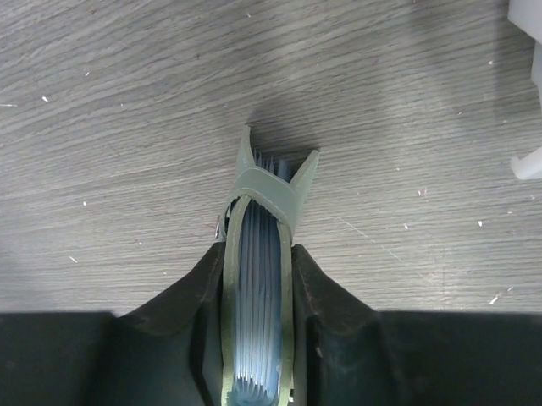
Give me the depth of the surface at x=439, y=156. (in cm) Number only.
16.7
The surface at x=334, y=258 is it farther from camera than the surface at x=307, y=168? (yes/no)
yes
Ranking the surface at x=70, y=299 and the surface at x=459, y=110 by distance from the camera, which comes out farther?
surface at x=70, y=299
